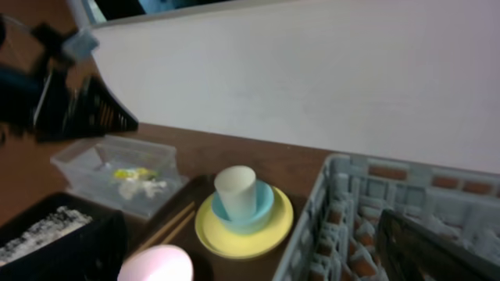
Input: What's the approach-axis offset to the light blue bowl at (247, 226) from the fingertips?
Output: That'd be 25.8 cm.
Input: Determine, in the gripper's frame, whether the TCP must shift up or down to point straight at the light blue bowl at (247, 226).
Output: Move down.
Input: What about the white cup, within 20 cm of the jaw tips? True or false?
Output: False.
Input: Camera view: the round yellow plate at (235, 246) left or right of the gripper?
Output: Left, I think.
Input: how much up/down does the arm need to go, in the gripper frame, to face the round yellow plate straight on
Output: You need 27.9 cm down.
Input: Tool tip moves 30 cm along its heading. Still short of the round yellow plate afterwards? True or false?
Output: False.
